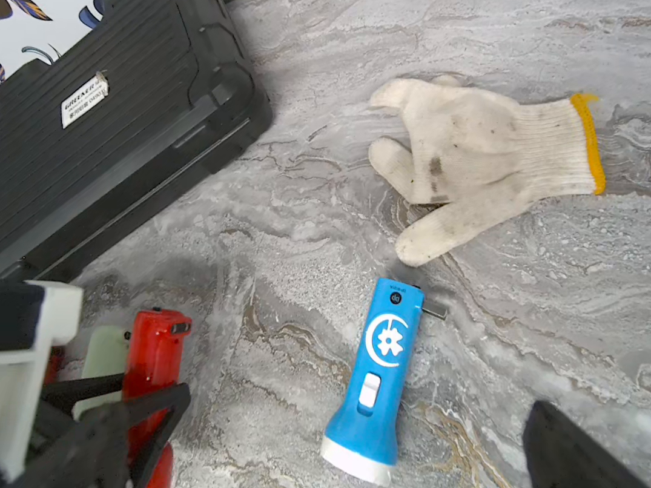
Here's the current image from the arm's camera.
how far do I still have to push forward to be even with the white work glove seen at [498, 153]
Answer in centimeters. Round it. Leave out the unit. 23
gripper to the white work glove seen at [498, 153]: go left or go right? right
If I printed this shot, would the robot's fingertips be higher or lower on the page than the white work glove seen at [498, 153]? lower
